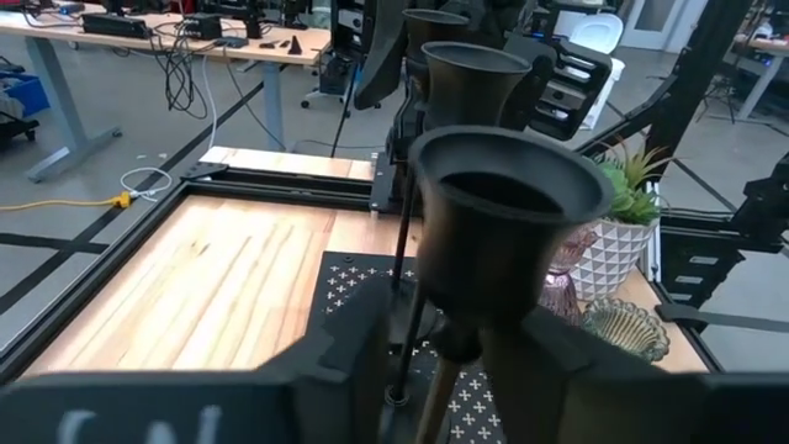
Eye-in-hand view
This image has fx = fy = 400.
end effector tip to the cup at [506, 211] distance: 5.1 cm
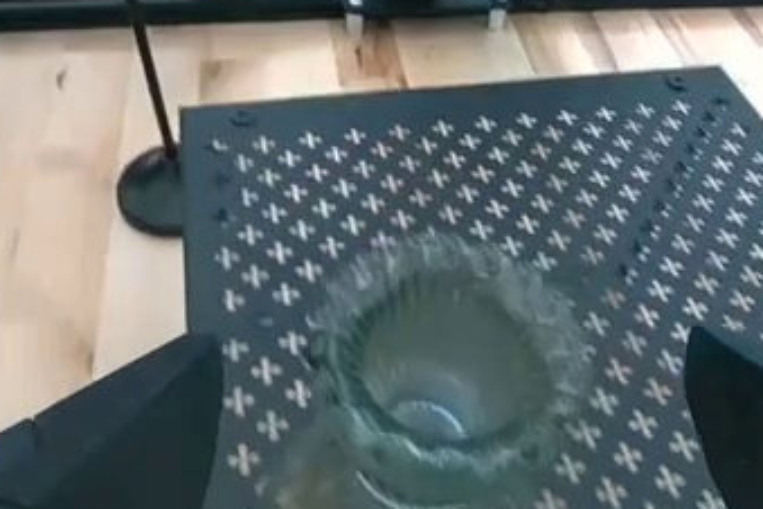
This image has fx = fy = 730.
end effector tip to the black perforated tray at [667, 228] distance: 15.5 cm
